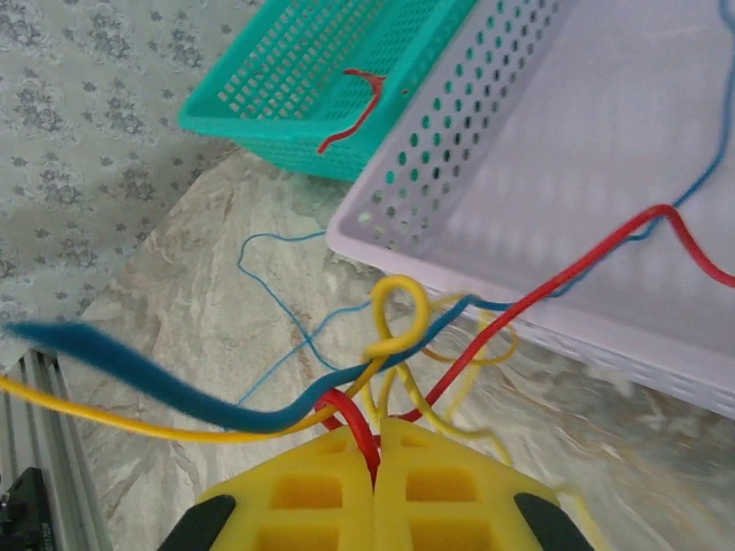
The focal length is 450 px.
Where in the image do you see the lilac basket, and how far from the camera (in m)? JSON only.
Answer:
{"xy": [482, 172], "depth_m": 0.319}

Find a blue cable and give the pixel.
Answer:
[172, 386]

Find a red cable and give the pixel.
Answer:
[595, 257]

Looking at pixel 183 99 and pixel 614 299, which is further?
pixel 183 99

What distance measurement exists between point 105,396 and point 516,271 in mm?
399

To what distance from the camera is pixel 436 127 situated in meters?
0.282

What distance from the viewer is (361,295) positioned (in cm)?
32.5

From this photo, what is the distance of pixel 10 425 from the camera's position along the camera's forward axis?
501 millimetres

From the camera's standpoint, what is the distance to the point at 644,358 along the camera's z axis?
0.137 m

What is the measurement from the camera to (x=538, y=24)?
13.03 inches

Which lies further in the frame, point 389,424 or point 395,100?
point 395,100

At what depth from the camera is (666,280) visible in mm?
221

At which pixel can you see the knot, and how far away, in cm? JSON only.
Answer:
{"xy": [402, 317], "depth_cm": 29.6}

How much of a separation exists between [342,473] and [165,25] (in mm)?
630

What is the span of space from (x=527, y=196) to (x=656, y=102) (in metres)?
0.095

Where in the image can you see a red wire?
(373, 102)

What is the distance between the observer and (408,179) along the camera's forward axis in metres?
0.275

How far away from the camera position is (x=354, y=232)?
0.830 ft

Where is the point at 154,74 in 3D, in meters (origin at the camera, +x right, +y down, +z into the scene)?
(-0.268, -0.253, 0.555)

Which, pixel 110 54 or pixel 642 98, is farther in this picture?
pixel 110 54

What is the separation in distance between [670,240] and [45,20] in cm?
61.3

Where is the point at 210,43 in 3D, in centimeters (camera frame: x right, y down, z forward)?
(-20.7, -30.5, 58.2)
